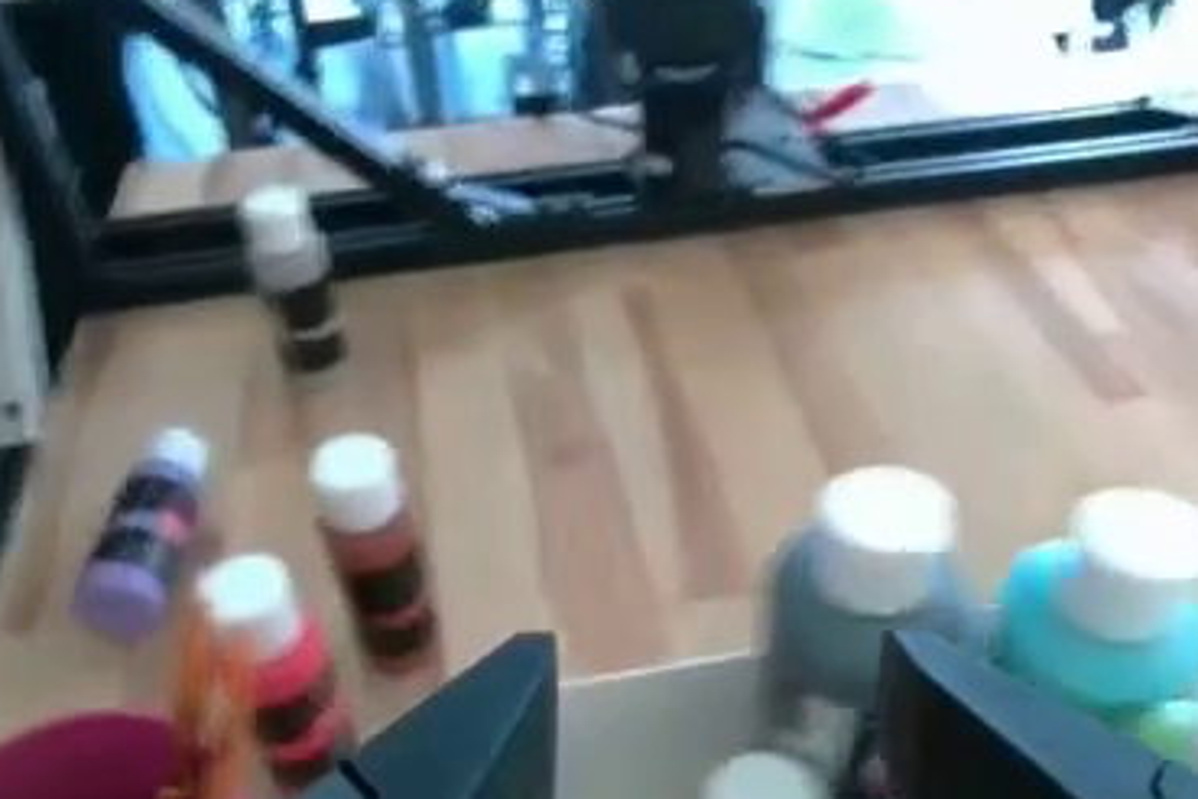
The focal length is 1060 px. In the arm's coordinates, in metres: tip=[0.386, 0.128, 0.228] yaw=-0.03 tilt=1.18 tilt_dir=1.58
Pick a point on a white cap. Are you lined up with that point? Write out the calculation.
White cap: at (887, 508)
Going straight down, the gripper lands: below the picture
Error right in the picture ≈ 0.036 m
Error up in the picture ≈ 0.103 m
Picture right, in the arm's axes = (cos(yaw), sin(yaw)) = (cos(-0.03), sin(-0.03)) = (1.000, -0.030)
Picture up, in the arm's axes = (-sin(yaw), cos(yaw)) = (0.030, 1.000)
Move = error right · picture right + error up · picture up = 0.036 · (1.000, -0.030) + 0.103 · (0.030, 1.000) = (0.039, 0.102) m
Target = tip + move = (0.386, 0.128) + (0.039, 0.102) = (0.425, 0.230) m
Distance to move = √(0.039² + 0.102²) = 0.109 m
Lined up (within 0.02 m)? 0.109 ≥ 0.02, so no
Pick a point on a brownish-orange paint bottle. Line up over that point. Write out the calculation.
Brownish-orange paint bottle: at (361, 495)
Going straight down, the gripper lands: below the picture
Error right in the picture ≈ -0.117 m
Error up in the picture ≈ 0.189 m
Picture right, in the arm's axes = (cos(yaw), sin(yaw)) = (cos(-0.03), sin(-0.03)) = (1.000, -0.030)
Picture up, in the arm's axes = (-sin(yaw), cos(yaw)) = (0.030, 1.000)
Move = error right · picture right + error up · picture up = -0.117 · (1.000, -0.030) + 0.189 · (0.030, 1.000) = (-0.111, 0.193) m
Target = tip + move = (0.386, 0.128) + (-0.111, 0.193) = (0.275, 0.321) m
Distance to move = √((-0.111)² + 0.193²) = 0.223 m
Lined up before moving (within 0.02 m)? 0.223 ≥ 0.02, so no
